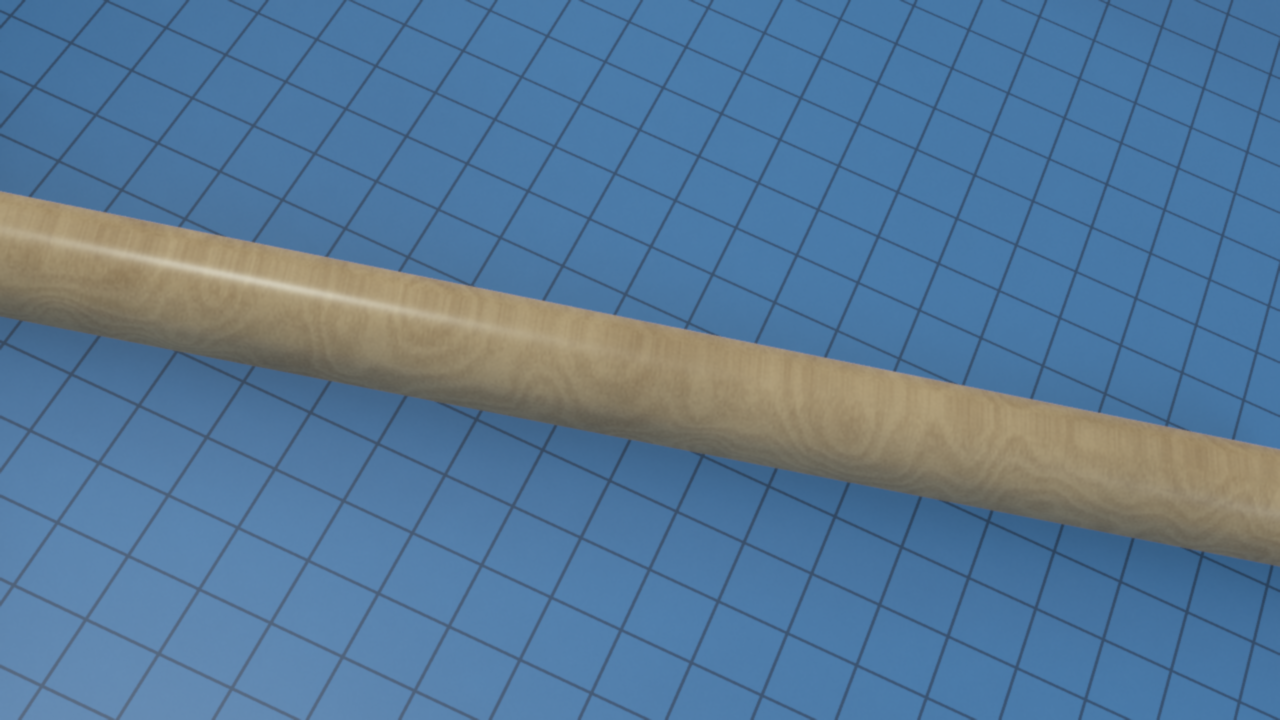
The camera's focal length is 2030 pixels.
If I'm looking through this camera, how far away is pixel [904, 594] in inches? 16.5 inches
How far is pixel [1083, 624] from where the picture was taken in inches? 16.7 inches
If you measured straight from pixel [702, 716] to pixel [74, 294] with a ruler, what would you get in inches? 5.8 inches
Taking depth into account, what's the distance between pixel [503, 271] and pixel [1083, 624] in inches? 5.7 inches
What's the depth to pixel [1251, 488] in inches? 16.6 inches
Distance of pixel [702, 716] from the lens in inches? 15.6 inches
